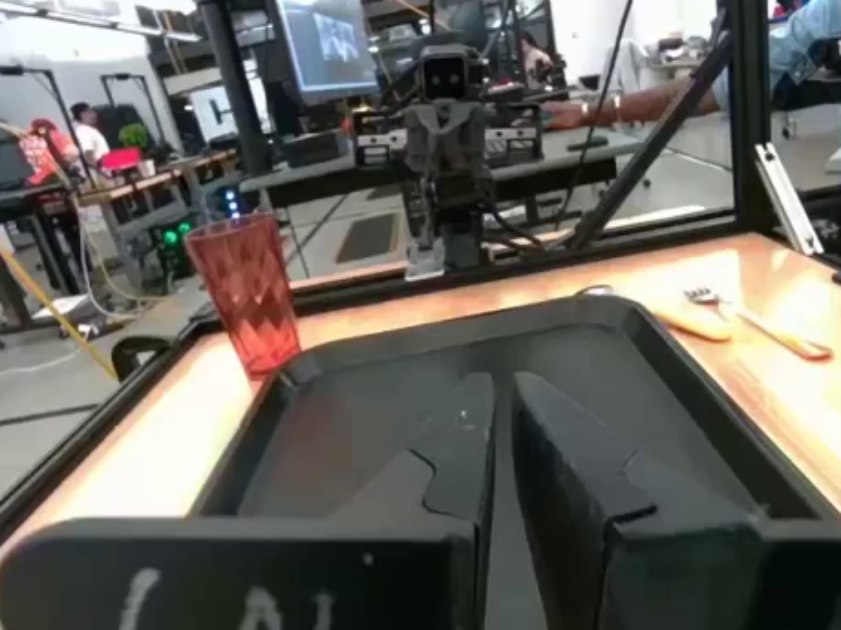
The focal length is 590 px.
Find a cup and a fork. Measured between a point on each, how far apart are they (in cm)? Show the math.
Cup: at (234, 245), depth: about 56.4 cm
Fork: at (816, 353), depth: about 43.9 cm
Gap across the image: about 48.7 cm
Depth gap = 56.4 - 43.9 = 12.5 cm
Distance = sqrt(gap across the image^2 + depth gap^2) = sqrt(48.7^2 + 12.5^2) = 50.3 cm
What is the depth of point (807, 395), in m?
0.396
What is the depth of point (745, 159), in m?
0.705
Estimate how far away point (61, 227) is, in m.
4.293
